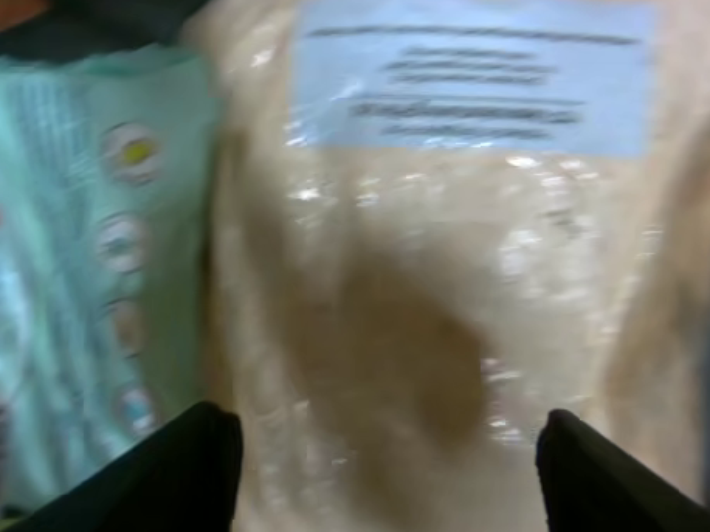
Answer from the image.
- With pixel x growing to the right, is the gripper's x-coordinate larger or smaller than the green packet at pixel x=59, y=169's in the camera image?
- larger
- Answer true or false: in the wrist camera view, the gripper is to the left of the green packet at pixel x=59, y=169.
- false
